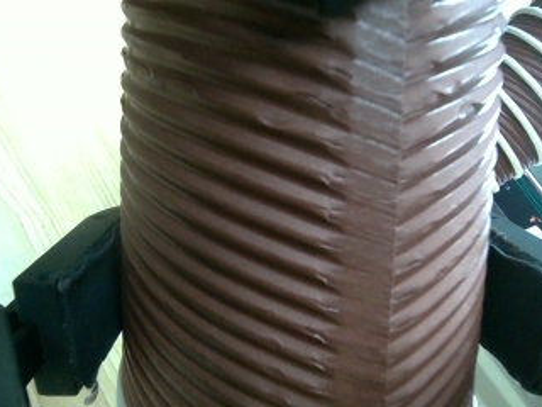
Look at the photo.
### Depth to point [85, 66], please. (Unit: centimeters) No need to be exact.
About 25 centimeters.

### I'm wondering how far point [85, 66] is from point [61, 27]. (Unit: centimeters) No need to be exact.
Close to 4 centimeters.

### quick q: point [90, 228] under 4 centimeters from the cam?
No.

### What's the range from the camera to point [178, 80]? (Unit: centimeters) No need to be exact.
I'd estimate 5 centimeters.

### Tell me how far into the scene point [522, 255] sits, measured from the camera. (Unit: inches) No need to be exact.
3 inches or so.

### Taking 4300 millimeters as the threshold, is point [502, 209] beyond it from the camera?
No.

